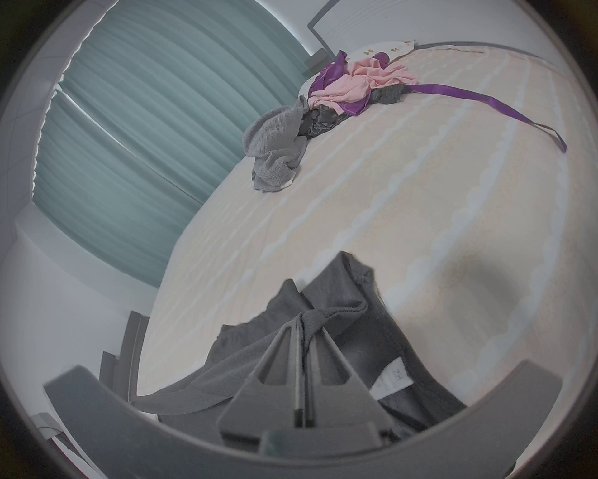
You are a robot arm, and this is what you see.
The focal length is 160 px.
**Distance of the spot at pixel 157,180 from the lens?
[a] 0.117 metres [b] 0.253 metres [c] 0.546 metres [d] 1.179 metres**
d

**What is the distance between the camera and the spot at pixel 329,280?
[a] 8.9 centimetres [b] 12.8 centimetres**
b

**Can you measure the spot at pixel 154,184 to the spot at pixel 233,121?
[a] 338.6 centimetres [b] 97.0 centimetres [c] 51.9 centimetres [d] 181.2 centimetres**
b

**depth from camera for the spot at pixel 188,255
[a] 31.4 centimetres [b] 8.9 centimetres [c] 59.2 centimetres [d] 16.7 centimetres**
c

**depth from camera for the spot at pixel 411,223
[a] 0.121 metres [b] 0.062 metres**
a

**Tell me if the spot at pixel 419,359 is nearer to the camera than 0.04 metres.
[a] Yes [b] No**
b

